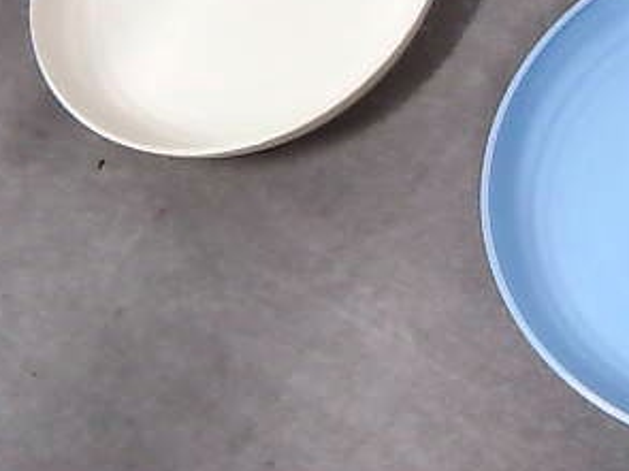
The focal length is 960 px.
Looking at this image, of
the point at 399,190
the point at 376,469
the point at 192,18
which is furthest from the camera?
the point at 192,18

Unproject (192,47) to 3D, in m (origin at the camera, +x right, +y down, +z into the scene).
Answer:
(-0.054, -0.085, 0.458)

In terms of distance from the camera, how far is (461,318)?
36.3 centimetres

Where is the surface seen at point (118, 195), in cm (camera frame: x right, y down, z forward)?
(-8.6, -1.7, 44.9)

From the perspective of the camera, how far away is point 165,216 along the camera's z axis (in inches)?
17.12

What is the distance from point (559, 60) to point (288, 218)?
12.8cm

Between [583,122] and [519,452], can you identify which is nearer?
[519,452]

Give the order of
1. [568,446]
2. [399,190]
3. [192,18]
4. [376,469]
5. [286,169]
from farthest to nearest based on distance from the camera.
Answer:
[192,18] → [286,169] → [399,190] → [376,469] → [568,446]

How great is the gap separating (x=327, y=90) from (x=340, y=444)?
15.1 centimetres

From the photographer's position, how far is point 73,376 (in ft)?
1.374

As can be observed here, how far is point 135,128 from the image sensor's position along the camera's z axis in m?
0.435

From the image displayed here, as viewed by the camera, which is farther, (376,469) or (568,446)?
(376,469)

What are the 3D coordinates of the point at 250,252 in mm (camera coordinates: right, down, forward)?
(-26, 7, 410)

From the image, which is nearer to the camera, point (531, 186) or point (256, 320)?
point (531, 186)

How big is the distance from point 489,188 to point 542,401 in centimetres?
8.2

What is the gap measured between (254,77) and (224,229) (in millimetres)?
69

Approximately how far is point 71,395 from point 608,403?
22.5 cm

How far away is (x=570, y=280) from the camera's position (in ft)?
1.134

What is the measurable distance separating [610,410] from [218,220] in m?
0.191

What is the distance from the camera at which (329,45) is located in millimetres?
426

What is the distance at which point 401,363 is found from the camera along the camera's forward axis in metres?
0.365

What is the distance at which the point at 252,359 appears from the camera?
39.0 cm

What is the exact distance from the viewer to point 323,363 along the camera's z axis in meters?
0.377
